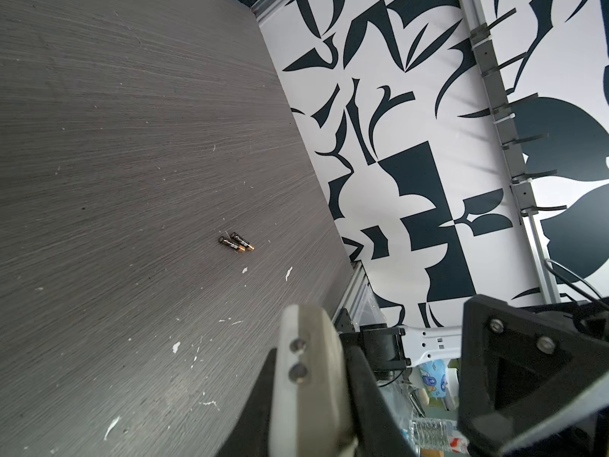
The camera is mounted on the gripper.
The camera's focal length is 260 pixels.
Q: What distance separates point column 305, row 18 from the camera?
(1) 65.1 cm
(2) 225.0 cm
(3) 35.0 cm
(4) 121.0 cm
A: 1
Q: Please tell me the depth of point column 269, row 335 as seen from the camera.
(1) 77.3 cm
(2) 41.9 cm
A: 2
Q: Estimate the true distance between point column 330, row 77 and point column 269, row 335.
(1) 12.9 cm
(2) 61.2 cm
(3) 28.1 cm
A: 2
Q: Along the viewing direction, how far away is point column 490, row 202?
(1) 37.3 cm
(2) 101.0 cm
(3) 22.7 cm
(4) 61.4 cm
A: 4
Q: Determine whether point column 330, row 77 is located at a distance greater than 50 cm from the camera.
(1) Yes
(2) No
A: 1
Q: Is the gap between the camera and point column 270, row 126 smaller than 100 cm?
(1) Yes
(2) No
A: 1
